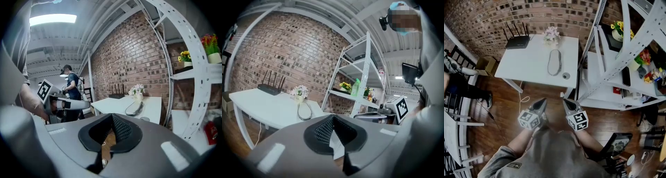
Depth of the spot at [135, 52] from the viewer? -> 0.700 meters
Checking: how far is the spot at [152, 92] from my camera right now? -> 0.611 meters
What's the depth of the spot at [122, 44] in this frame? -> 0.831 meters
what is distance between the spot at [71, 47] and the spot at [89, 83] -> 2.030 meters
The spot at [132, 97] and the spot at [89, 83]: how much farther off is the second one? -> 1.759 meters
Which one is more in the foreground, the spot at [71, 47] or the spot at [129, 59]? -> the spot at [129, 59]
